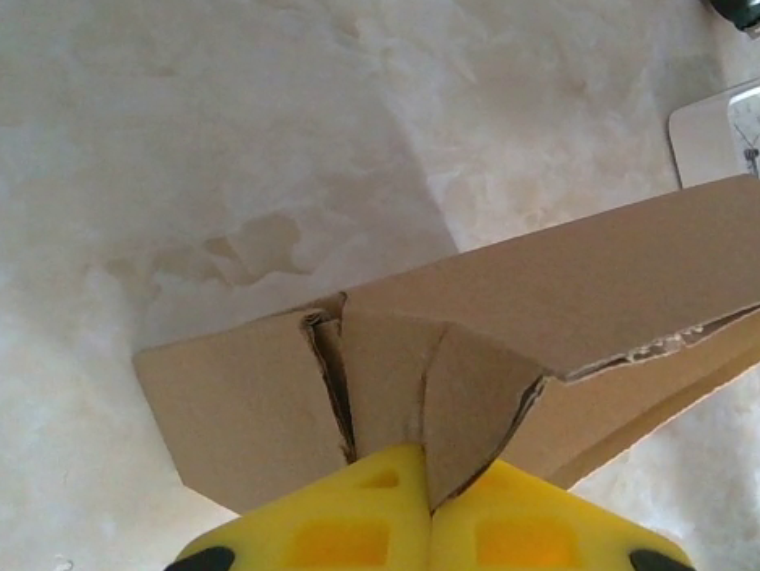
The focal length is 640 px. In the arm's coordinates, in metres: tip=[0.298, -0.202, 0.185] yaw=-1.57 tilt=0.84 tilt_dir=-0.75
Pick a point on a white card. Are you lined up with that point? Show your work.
White card: at (736, 135)
Going straight down, the gripper lands at: (294, 437)
Gap right in the image ≈ 0.330 m
Gap up in the image ≈ 0.143 m
Image right, in the arm's axes = (cos(yaw), sin(yaw)) = (cos(-1.57), sin(-1.57)) = (0.001, -1.000)
Image up, in the arm's axes = (-sin(yaw), cos(yaw)) = (1.000, 0.001)
Move = gap right × image right + gap up × image up = 0.330 × (0.001, -1.000) + 0.143 × (1.000, 0.001) = (0.143, -0.330) m
Target = tip + move = (0.298, -0.202) + (0.143, -0.330) = (0.441, -0.532) m
Length of the move = √(0.143² + (-0.330)²) = 0.360 m
Lined up (within 0.02 m)? 0.360 ≥ 0.02, so no
